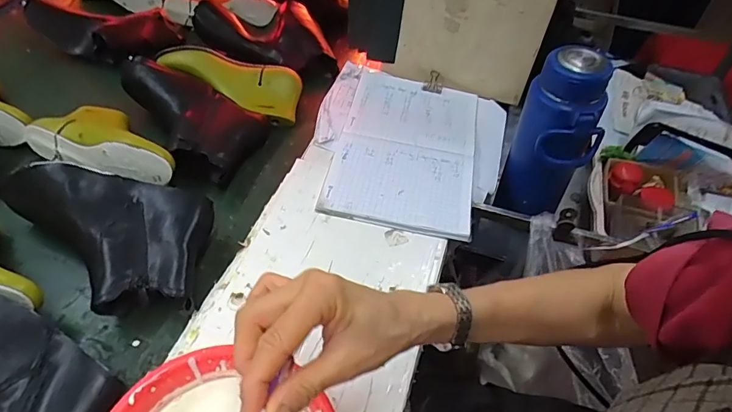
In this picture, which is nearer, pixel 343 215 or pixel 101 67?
pixel 343 215

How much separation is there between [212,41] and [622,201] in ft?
2.551

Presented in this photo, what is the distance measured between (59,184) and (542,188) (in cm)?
65.4

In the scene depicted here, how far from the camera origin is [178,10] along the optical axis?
0.943 metres

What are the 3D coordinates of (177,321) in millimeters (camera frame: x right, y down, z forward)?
(-217, 133, 528)

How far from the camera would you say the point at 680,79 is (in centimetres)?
107.3

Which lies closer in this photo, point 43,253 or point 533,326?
point 533,326

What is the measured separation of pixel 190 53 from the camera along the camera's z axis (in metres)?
0.749

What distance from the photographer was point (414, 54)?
2.608 feet

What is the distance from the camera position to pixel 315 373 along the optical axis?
0.286 metres

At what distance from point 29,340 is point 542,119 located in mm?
633

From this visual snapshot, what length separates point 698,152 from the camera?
0.674m

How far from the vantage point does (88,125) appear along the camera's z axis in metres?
0.634

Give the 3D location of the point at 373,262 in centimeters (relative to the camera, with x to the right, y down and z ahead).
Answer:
(0.9, 7.0, 56.7)

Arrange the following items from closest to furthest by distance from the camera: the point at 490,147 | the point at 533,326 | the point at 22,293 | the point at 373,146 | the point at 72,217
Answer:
the point at 533,326 < the point at 22,293 < the point at 72,217 < the point at 373,146 < the point at 490,147

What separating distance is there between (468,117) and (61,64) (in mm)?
758

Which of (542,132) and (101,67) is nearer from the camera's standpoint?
(542,132)

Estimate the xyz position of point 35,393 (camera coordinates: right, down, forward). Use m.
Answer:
(-0.303, 0.171, 0.420)

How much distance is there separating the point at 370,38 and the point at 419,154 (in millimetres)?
283

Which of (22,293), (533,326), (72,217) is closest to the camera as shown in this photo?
(533,326)

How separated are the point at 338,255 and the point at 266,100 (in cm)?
32.5

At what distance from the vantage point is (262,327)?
0.971ft

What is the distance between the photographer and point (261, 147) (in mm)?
718
